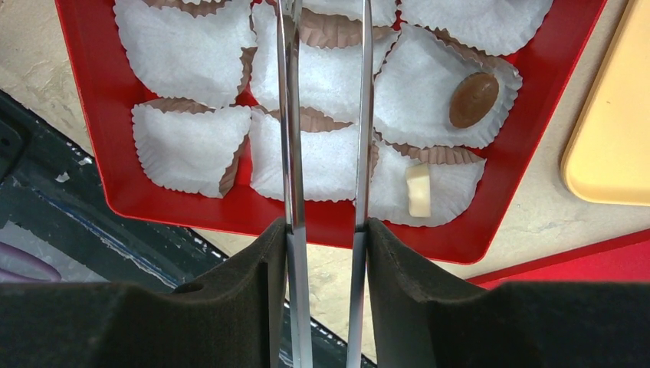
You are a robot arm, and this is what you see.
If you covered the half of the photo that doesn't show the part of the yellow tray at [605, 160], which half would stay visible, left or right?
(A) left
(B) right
B
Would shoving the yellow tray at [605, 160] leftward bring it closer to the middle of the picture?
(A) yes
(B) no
A
